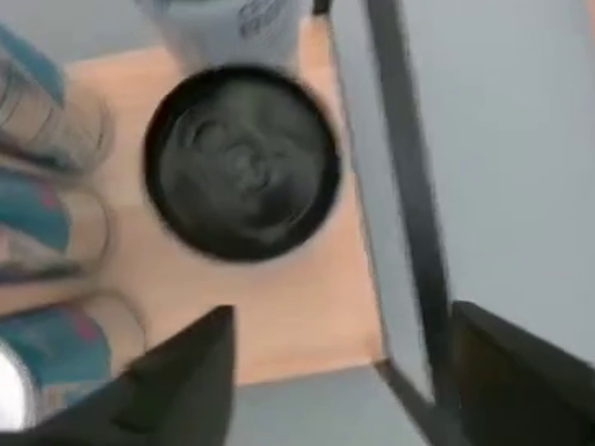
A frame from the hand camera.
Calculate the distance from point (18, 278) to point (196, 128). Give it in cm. 10.9 cm
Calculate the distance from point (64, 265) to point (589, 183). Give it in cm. 31.7 cm
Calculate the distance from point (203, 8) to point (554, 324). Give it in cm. 29.6 cm
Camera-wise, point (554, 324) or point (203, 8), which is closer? point (203, 8)
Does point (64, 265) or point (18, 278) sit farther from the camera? point (64, 265)
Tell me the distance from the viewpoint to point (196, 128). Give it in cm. 15.6 cm
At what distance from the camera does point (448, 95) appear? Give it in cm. 34.5 cm
